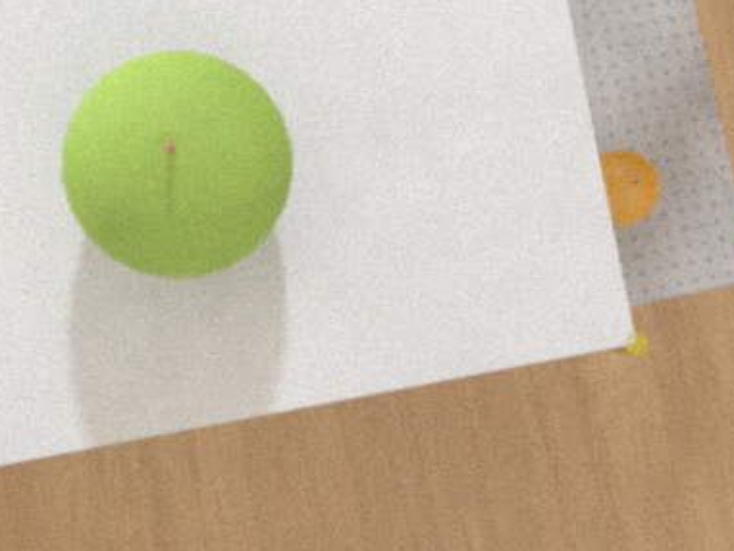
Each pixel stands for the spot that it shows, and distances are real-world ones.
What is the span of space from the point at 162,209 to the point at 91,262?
0.071m

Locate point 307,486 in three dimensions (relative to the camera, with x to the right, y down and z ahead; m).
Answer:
(-0.110, 0.384, 1.846)

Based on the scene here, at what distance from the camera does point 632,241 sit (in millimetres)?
1027

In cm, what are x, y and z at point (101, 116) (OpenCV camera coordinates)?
(-7.7, -4.6, 28.3)

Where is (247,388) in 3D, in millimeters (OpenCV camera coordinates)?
(-41, 39, 345)

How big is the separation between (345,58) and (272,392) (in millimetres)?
120

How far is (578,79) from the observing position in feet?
1.188

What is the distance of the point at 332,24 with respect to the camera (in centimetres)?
35.2

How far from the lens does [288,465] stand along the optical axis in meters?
1.842

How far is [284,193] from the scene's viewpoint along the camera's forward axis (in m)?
0.305

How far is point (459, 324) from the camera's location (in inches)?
13.95

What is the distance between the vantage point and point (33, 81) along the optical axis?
339mm

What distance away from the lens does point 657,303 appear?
1.934m

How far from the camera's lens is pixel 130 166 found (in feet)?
0.914
